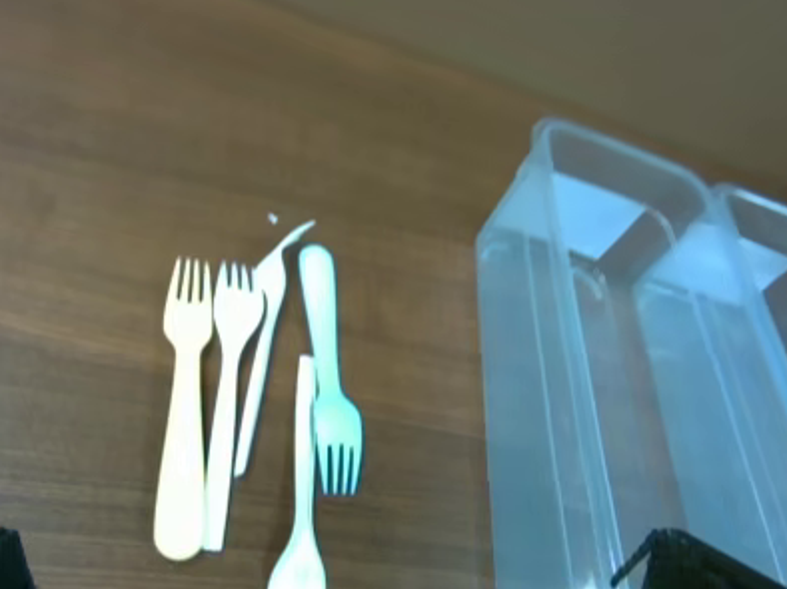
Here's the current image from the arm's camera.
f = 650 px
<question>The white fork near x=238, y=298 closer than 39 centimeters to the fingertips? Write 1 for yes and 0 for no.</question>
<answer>1</answer>
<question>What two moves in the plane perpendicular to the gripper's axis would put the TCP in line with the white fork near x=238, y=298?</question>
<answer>left 5.4 centimeters and down 6.7 centimeters</answer>
